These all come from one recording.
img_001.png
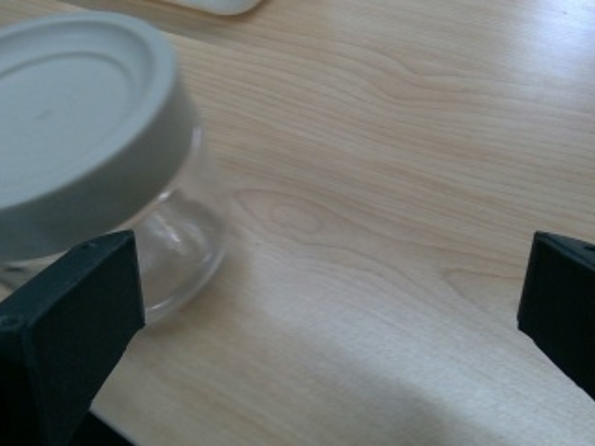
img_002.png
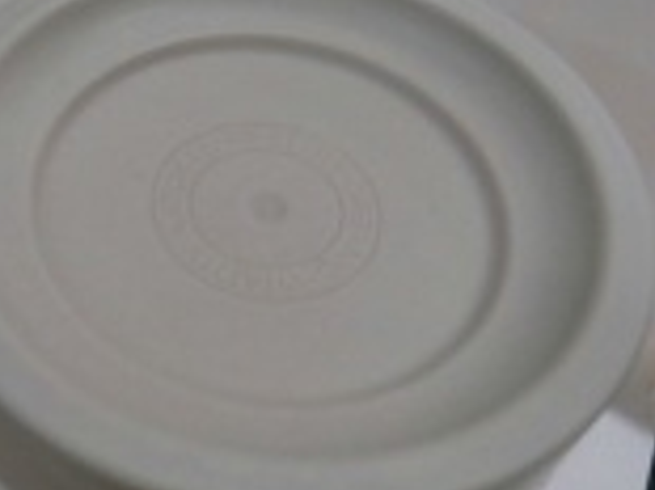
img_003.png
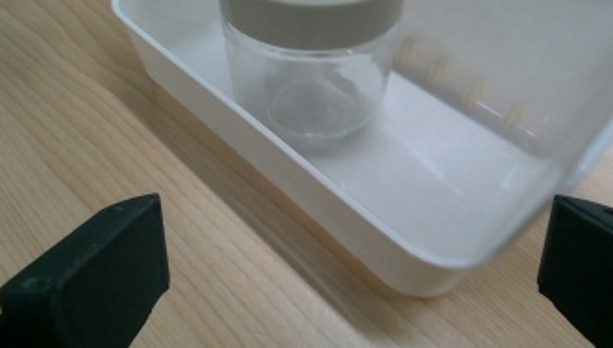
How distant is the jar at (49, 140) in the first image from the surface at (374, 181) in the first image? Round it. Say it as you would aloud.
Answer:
thirteen centimetres
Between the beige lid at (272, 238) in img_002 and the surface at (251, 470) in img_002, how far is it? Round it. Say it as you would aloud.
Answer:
three centimetres
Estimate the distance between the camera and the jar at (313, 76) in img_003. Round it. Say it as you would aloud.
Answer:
seventeen centimetres
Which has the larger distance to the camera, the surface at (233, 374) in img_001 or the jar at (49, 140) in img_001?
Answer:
the surface at (233, 374) in img_001
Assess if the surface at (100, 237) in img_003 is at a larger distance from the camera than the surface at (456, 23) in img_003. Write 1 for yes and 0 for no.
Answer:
0
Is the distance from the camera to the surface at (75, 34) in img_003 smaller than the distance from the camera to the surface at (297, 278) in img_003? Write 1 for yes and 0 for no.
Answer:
0
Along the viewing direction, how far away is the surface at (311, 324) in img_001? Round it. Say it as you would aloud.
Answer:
fifteen centimetres
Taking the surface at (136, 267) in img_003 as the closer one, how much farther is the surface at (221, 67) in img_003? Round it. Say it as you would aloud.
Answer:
eighteen centimetres
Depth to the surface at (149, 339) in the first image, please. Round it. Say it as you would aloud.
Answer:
fifteen centimetres
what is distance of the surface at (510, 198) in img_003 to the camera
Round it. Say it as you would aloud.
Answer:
twenty centimetres
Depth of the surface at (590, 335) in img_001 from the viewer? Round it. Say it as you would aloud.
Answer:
seven centimetres
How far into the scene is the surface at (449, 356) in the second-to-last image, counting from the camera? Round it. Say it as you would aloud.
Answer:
nine centimetres
